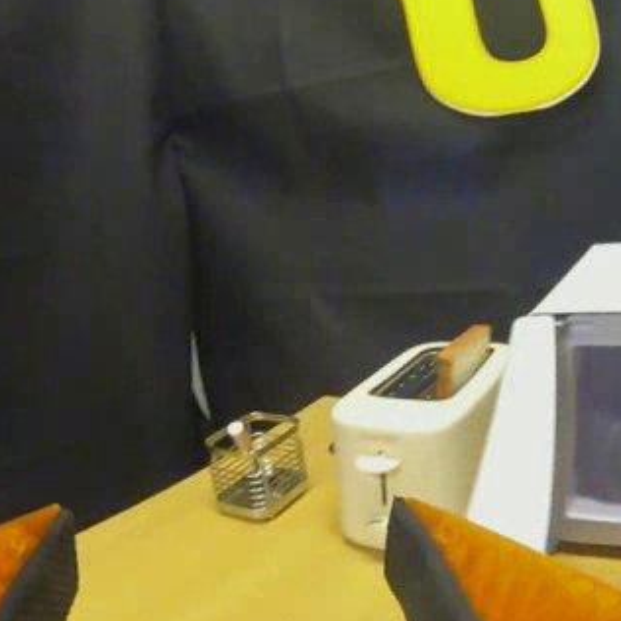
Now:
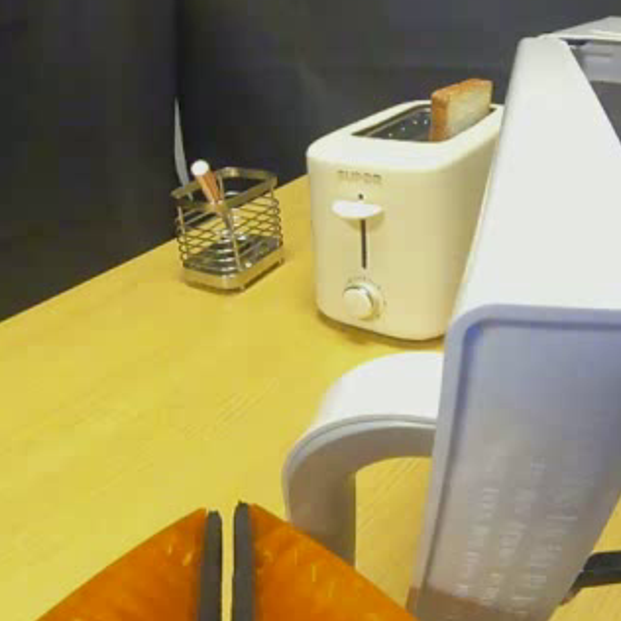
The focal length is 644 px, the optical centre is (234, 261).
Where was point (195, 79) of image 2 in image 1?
[210, 309]
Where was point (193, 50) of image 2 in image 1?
[205, 270]
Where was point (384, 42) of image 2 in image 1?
[386, 263]
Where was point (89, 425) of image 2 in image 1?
out of view
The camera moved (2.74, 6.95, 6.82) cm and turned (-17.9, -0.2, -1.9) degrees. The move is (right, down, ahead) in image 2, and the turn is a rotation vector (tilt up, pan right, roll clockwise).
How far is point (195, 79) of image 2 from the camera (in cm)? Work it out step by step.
Same point in image 1: (210, 309)
Lens distortion: too large to triangulate
Depth by eye ≈ 103.9 cm
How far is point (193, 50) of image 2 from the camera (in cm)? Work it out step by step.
Same point in image 1: (205, 270)
Lens distortion: too large to triangulate
Depth by eye ≈ 101.5 cm
